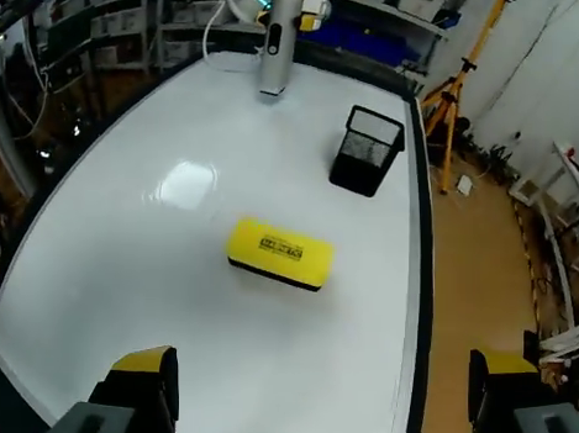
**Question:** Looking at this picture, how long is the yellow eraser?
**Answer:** 11.1 centimeters

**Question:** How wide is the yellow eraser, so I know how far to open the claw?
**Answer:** 5.4 centimeters

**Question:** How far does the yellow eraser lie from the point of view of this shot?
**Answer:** 26.7 centimeters

